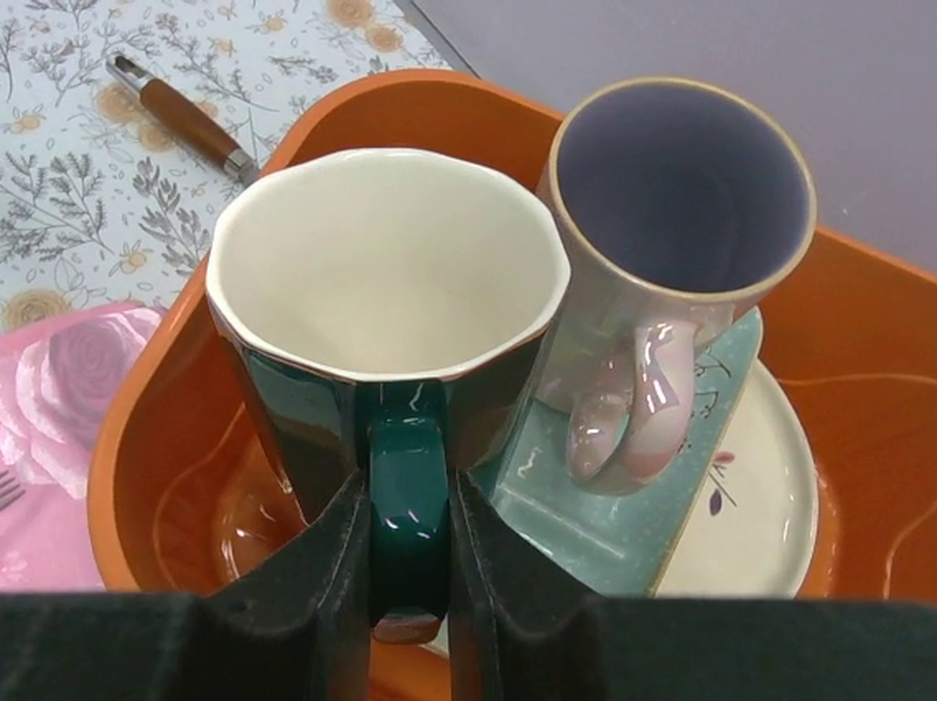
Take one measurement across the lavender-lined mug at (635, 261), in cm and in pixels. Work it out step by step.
True span ≈ 13.4 cm
Opposite edges: (546, 402), (740, 98)
Span in the image = √((740 - 546)² + (402 - 98)²) = 361 px
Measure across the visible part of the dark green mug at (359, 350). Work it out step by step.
True span ≈ 10.3 cm
Opposite edges: (304, 514), (427, 151)
Span in the image = √((427 - 304)² + (514 - 151)²) = 383 px
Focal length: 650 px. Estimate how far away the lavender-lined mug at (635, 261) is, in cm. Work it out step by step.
Distance from the camera = focal length · true span / span in the image = 650 · 13.4 / 361 = 24.1 cm
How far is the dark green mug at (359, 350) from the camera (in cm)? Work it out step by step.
Distance from the camera = focal length · true span / span in the image = 650 · 10.3 / 383 = 17.5 cm
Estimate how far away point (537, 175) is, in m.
0.32
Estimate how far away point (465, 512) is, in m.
0.11
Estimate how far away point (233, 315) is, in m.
0.13
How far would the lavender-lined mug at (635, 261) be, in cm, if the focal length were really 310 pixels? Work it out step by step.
Distance from the camera = focal length · true span / span in the image = 310 · 13.4 / 361 = 11.5 cm
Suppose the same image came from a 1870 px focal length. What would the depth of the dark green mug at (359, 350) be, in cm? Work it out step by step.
Distance from the camera = focal length · true span / span in the image = 1870 · 10.3 / 383 = 50.3 cm
